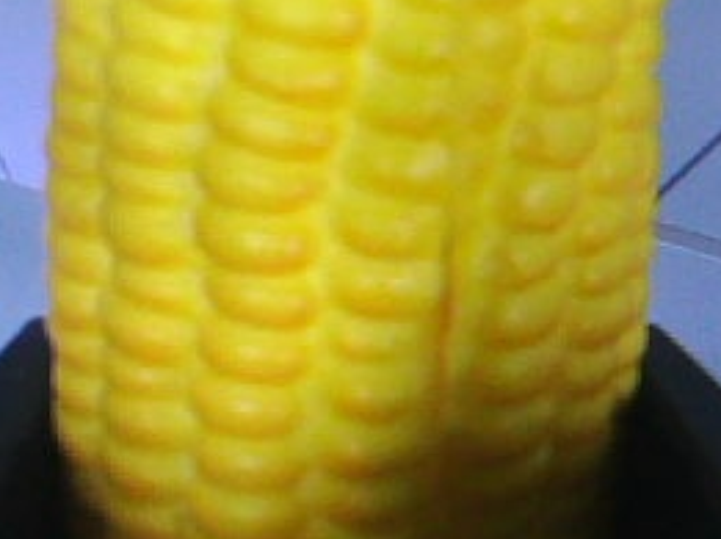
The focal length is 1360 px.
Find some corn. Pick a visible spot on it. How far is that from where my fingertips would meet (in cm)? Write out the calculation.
Where the fingertips would meet: at (355, 419), depth ≈ 12.0 cm
Corn: at (360, 6), depth ≈ 8.3 cm
Ahead = object depth - fingertip depth = 8.3 - 12.0 = -3.7 cm
Right of the fingertips ≈ 0.0 cm
Down from the fingertips ≈ -3.5 cm
Distance = sqrt(ahead^2 + right^2 + down^2) = sqrt((-3.7)^2 + 0.0^2 + (-3.5)^2) = 5.1 cm
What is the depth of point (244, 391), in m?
0.09
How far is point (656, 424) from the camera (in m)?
0.10
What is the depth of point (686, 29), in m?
0.52
